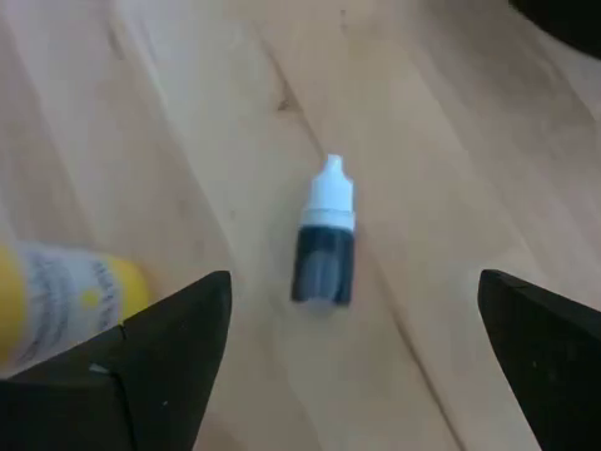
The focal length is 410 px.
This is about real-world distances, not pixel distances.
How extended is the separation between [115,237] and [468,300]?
125 mm

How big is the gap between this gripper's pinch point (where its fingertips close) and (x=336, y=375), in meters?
0.039

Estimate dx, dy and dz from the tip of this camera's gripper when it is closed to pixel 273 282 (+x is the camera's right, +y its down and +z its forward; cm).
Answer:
(-2.6, 0.2, 3.2)

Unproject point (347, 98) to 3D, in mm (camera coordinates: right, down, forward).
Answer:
(17, -46, 147)

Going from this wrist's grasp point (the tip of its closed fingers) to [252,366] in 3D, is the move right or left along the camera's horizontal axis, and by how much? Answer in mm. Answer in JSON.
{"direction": "left", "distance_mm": 33}

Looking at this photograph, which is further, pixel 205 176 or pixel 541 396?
pixel 205 176

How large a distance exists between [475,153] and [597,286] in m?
0.058

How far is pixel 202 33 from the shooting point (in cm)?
16.1

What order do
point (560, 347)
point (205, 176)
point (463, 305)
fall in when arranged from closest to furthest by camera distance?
point (560, 347) < point (463, 305) < point (205, 176)

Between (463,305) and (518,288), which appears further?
(463,305)

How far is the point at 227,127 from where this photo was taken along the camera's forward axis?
15.2cm

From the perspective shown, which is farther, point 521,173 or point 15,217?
point 15,217

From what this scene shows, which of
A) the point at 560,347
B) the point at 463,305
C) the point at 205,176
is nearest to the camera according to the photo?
the point at 560,347

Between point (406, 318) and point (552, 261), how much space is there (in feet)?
0.169

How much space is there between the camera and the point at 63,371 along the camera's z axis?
2.34 inches

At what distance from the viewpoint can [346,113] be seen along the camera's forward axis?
147mm

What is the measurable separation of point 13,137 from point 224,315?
127mm

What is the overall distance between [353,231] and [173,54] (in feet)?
0.330

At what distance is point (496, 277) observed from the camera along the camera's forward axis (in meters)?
0.107

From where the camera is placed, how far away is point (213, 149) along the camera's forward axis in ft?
0.497

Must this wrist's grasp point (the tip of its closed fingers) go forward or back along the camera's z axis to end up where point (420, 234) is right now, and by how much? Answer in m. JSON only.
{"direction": "forward", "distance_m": 0.027}

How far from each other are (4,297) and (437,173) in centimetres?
12.3

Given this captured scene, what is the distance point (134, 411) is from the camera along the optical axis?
0.207ft

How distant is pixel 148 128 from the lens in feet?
0.515

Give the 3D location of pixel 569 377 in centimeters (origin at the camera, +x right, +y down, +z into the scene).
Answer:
(5.3, 3.0, 7.7)

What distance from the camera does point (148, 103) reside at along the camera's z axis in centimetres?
15.9

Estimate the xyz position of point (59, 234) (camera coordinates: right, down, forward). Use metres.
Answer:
(-0.088, 0.003, 0.155)
